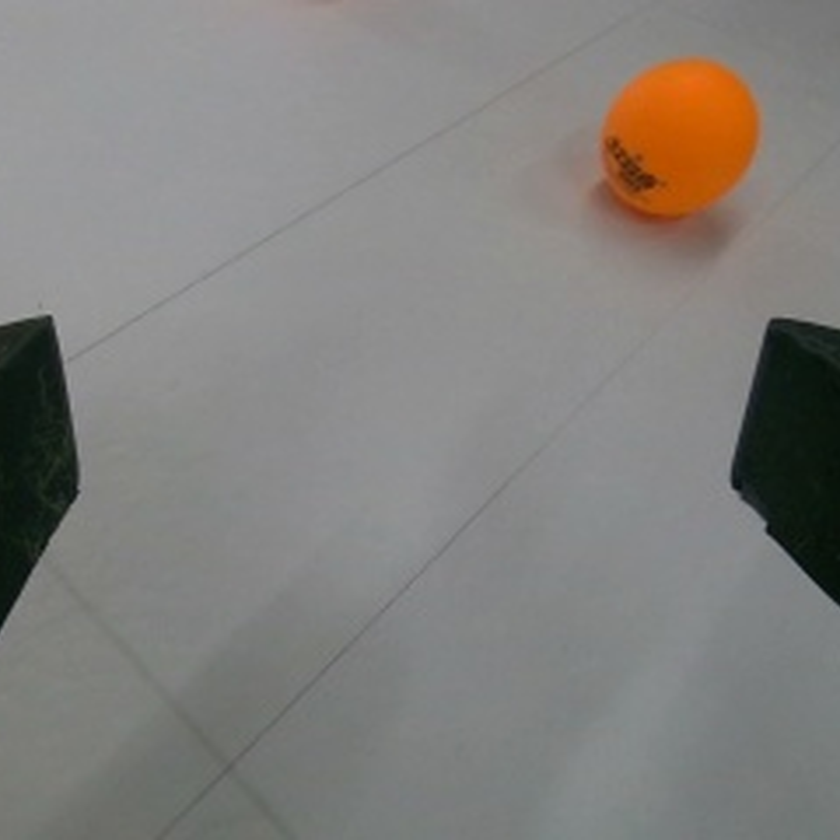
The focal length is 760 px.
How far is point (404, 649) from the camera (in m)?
0.135
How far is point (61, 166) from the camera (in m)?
0.213
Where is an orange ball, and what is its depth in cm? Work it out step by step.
Pixel: (680, 138)
Endpoints: (603, 138), (757, 138)
Size in the image = 757 - 603 = 154 px
Real size ~ 3.8 cm
Distance from the camera = focal length * real size / size in the image = 760 * 3.8 / 154 = 18.8 cm
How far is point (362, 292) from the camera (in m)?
0.190
